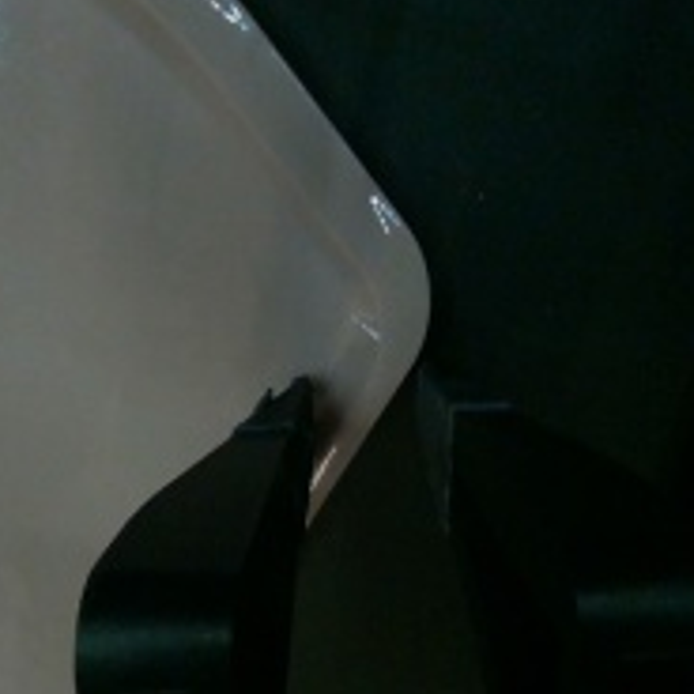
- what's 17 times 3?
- it's 51
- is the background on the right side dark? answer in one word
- yes
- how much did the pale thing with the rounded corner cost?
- i can't tell its price from a photo.
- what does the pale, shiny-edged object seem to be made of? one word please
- plastic
- Distance of the spot at (424, 224) from the lens?
- 14.1cm
